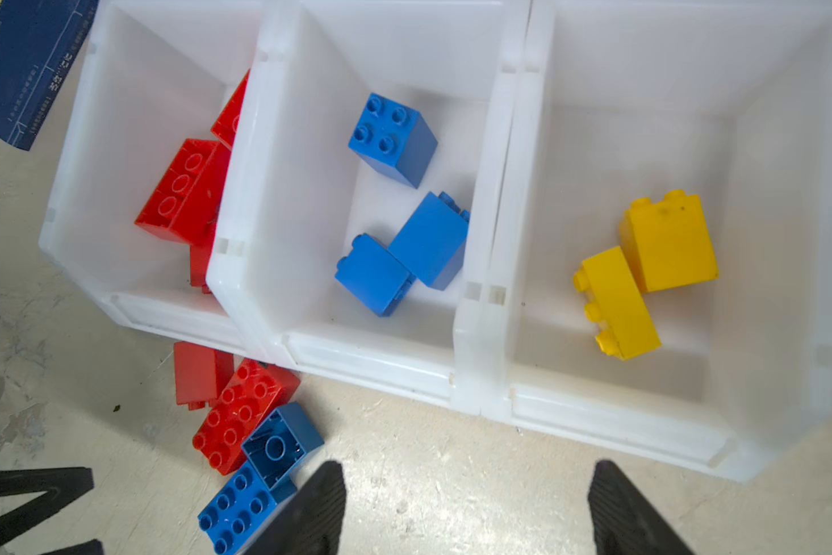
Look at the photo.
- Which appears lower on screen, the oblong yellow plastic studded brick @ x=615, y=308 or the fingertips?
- the fingertips
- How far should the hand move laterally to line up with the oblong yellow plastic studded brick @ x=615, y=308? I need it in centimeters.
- 7.3 centimeters to the right
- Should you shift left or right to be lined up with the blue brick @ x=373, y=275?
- left
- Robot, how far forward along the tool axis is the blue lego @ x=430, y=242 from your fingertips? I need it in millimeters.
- 130 millimeters
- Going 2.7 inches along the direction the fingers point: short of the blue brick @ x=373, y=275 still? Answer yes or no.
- yes
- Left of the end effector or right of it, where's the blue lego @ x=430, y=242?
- left
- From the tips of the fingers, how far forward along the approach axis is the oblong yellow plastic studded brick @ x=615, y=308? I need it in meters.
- 0.094 meters
